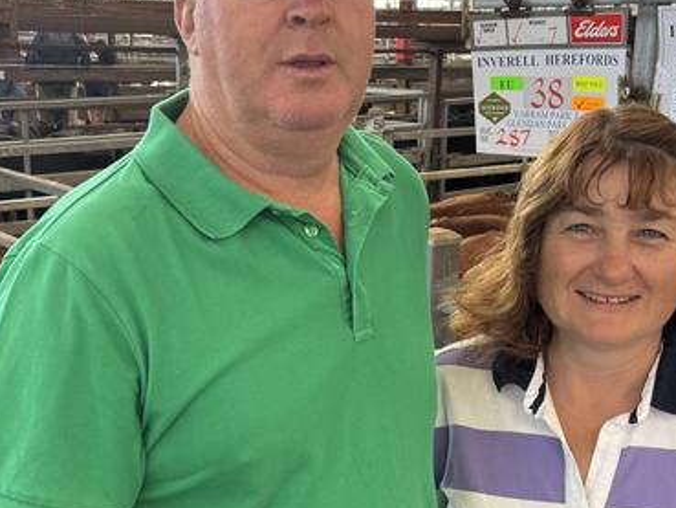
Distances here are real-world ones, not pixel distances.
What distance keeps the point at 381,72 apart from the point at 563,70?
843 cm

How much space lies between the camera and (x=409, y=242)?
1510 millimetres

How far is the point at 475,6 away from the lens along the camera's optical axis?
8.47 ft

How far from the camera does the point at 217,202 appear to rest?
1.19 m

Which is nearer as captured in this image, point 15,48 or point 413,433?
point 413,433

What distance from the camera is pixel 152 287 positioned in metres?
1.10

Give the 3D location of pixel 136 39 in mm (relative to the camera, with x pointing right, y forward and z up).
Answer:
(-3959, 19187, 4219)

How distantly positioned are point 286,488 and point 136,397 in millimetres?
227

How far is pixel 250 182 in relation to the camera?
50.7 inches

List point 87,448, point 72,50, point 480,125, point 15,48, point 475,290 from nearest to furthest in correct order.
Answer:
1. point 87,448
2. point 475,290
3. point 480,125
4. point 15,48
5. point 72,50

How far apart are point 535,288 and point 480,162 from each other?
25.8 feet

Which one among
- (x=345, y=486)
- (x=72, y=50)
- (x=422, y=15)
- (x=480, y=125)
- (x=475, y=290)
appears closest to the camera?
(x=345, y=486)

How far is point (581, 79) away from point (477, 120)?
0.37m

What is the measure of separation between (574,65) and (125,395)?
5.26 feet

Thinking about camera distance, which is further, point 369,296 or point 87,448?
point 369,296

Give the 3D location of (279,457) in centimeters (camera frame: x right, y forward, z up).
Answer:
(-7, 117, -24)

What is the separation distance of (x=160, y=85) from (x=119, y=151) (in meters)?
3.77

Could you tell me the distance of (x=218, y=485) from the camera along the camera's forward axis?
1.15 meters

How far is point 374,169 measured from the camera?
1.49 metres

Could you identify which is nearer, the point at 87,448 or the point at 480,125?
the point at 87,448

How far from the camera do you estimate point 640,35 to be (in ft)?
7.38

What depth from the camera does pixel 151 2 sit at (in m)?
7.61

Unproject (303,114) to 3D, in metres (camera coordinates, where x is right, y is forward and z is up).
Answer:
(-0.04, 1.23, 0.18)
